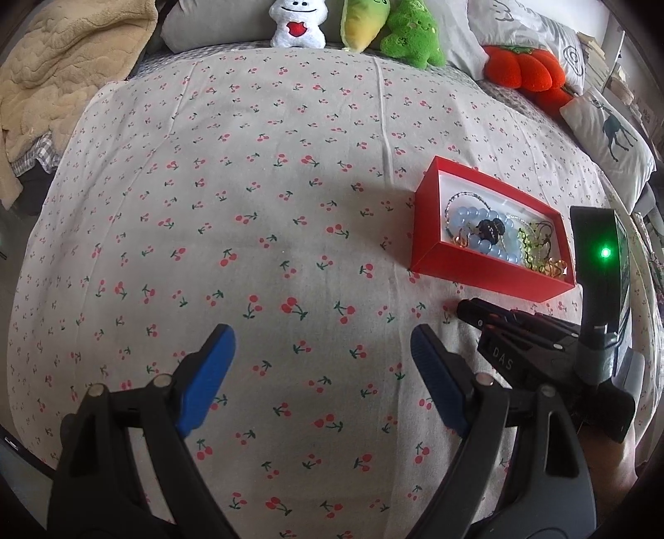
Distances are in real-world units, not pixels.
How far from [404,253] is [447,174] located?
0.286 feet

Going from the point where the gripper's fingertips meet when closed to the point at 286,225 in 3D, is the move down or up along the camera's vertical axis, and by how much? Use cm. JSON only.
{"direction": "up", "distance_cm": 6.4}

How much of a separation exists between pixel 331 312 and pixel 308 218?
0.084m

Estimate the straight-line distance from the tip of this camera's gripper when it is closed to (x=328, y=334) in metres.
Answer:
0.048

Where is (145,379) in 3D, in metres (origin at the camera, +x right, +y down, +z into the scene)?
(-0.133, 0.090, 0.144)

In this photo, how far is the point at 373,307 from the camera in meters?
0.188

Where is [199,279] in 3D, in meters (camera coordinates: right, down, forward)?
(-0.094, 0.014, 0.183)

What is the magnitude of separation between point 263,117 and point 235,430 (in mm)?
331

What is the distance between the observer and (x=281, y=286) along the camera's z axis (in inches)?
7.32

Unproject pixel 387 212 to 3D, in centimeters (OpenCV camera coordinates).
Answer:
(6.2, -4.5, 23.1)

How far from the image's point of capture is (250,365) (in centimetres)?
16.0

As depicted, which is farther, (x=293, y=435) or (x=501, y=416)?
(x=293, y=435)

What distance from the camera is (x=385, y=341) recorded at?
0.583 feet

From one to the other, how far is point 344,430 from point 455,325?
12.3 cm

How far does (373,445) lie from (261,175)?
0.252m

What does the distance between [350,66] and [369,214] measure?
10.63 inches

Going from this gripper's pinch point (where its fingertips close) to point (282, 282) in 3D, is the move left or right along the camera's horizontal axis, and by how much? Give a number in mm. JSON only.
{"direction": "left", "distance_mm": 28}

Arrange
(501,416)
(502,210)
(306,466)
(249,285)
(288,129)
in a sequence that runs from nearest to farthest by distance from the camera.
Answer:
(501,416) → (306,466) → (249,285) → (502,210) → (288,129)

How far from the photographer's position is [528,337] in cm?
11.2

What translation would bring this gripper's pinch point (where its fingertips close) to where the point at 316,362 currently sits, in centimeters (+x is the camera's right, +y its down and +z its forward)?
(-0.3, 3.5, 3.5)

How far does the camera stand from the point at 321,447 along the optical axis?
139 mm

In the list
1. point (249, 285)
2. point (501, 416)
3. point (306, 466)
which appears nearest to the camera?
point (501, 416)

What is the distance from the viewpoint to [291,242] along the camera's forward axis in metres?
0.203

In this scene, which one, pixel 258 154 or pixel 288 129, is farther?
pixel 288 129

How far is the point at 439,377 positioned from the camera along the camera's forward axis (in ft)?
0.262

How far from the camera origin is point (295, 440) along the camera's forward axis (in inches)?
5.52

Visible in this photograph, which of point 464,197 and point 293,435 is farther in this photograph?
point 464,197
